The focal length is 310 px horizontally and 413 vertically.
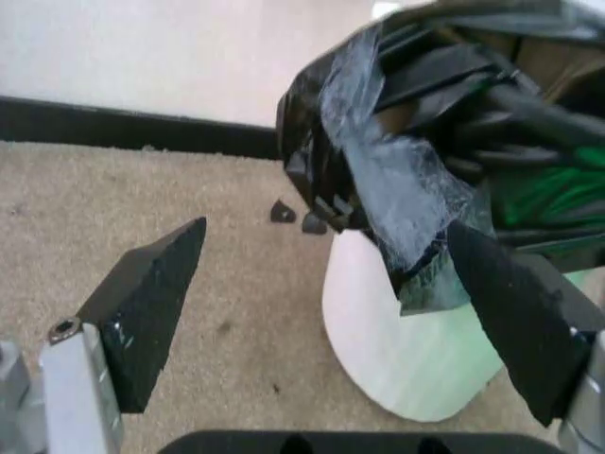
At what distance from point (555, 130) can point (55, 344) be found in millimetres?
219

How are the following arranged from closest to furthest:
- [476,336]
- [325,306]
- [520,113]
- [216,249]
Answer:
[520,113] → [476,336] → [325,306] → [216,249]

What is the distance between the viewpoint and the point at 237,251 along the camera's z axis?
437 mm

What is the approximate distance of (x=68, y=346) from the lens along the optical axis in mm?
66

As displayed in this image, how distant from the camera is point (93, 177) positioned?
1.524 ft

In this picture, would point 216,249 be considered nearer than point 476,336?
No

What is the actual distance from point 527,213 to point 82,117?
59.5 centimetres

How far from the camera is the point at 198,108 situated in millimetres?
542

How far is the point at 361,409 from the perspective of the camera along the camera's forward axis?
0.319 m

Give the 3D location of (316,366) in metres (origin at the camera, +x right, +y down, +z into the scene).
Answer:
(0.018, 0.117, 0.343)

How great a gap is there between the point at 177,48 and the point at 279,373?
408mm

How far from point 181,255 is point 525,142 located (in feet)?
0.594

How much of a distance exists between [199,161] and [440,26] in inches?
18.60

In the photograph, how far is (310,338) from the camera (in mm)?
369

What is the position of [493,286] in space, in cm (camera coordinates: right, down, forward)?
(6.2, 1.4, 9.6)

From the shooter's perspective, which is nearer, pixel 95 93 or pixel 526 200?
pixel 526 200

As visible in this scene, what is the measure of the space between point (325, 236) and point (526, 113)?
36.2 centimetres

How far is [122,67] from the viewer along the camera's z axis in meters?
0.477

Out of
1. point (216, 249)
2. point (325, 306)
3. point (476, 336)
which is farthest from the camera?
point (216, 249)

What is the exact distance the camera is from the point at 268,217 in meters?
0.508

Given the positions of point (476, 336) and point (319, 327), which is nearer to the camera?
point (476, 336)

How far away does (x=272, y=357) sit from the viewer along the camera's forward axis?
341mm

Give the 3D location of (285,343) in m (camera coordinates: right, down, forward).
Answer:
(-0.018, 0.102, 0.356)
